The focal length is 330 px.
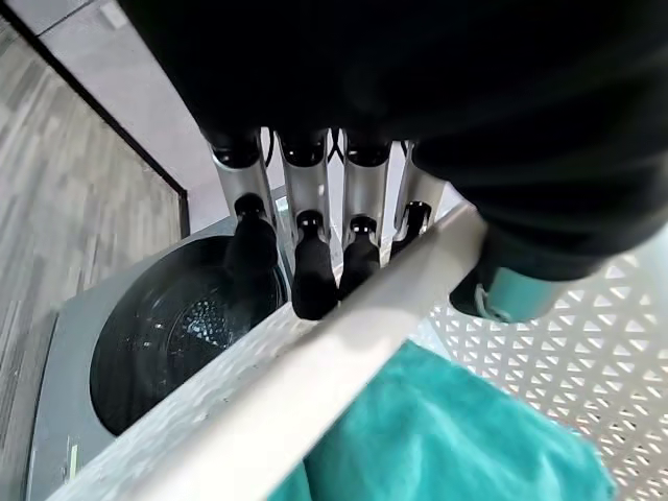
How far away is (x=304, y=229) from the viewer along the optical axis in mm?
146

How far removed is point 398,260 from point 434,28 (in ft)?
0.176

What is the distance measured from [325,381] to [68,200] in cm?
135.5

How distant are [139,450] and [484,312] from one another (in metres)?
0.165

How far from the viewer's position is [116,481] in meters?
0.142

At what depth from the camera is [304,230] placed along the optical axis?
14.6cm

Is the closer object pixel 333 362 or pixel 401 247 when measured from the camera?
pixel 333 362

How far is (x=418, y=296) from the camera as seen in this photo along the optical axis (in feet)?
0.285

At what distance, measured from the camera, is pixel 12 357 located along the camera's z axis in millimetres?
700

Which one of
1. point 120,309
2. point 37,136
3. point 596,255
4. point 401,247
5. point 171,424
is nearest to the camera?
point 596,255

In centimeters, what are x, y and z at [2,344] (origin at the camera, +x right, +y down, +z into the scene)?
(-74.1, 16.3, 70.9)

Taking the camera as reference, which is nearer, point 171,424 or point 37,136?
point 171,424

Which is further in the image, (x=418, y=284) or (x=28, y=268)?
(x=28, y=268)

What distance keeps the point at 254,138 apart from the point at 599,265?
109 mm

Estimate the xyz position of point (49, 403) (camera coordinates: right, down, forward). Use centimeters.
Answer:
(-54.7, 25.0, 61.1)

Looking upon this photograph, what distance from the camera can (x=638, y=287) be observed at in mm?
154

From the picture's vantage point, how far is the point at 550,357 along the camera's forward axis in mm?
192

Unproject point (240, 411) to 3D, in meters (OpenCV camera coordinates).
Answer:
(-0.020, 0.028, 0.066)

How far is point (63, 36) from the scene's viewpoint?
4.093 feet

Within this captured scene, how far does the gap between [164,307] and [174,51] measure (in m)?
0.674

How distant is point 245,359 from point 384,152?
126 millimetres

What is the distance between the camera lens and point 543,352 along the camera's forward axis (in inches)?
7.64

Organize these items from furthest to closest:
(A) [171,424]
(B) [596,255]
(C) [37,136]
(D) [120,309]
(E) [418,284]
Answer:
(C) [37,136], (D) [120,309], (A) [171,424], (E) [418,284], (B) [596,255]
